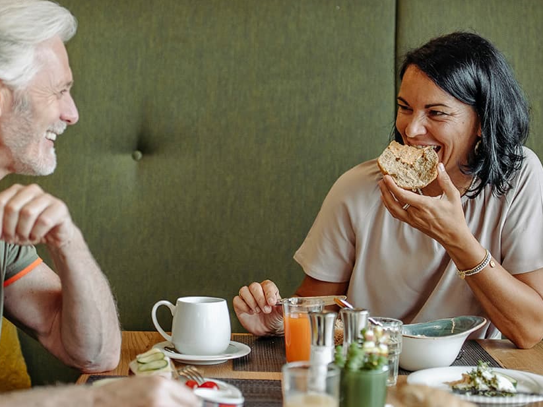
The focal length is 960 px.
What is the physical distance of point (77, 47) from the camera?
91.5 inches

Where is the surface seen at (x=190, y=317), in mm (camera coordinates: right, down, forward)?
(-134, 188, 1580)

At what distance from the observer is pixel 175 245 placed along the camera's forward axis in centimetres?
236

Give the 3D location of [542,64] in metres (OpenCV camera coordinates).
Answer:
(0.63, -0.33, 2.34)

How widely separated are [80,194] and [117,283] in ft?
0.78

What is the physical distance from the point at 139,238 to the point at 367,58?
2.30 feet

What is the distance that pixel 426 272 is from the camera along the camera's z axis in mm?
1995

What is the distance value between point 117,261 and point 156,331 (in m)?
0.20

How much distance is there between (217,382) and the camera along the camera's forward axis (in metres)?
1.37

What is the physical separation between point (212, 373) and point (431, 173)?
0.67 metres

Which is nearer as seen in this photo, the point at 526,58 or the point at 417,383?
the point at 417,383

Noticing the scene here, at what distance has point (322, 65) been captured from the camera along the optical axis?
92.6 inches

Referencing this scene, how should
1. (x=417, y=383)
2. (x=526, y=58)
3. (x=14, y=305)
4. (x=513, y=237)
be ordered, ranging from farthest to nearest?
1. (x=526, y=58)
2. (x=513, y=237)
3. (x=14, y=305)
4. (x=417, y=383)

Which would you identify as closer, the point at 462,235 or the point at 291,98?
the point at 462,235

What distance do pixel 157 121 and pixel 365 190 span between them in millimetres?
585

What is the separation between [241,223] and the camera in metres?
2.37

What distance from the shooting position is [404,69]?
83.2 inches

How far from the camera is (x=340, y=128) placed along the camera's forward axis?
2.36m

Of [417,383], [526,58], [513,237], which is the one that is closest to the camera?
[417,383]

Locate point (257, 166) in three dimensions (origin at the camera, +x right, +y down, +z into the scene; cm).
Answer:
(-3, -9, 236)

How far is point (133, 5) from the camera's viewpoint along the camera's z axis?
7.66 ft

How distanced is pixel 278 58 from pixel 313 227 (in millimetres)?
476

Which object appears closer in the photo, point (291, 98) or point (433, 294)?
point (433, 294)
